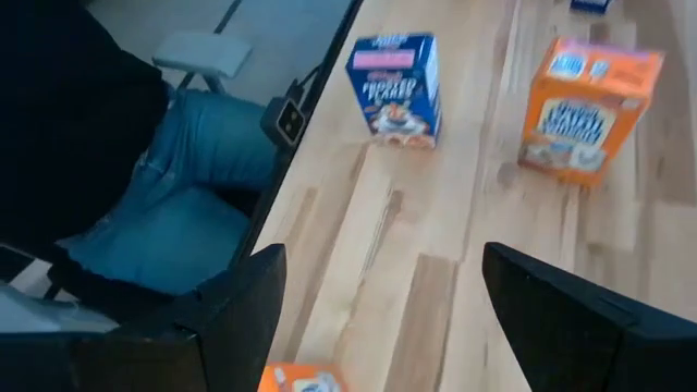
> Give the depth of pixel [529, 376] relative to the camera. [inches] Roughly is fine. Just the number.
3
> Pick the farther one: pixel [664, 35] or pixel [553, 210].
pixel [664, 35]
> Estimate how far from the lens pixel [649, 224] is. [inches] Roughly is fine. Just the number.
12
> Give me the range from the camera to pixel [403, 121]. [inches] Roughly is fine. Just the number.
14
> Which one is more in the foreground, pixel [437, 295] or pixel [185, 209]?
pixel [437, 295]
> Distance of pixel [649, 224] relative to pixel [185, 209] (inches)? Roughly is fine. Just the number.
28
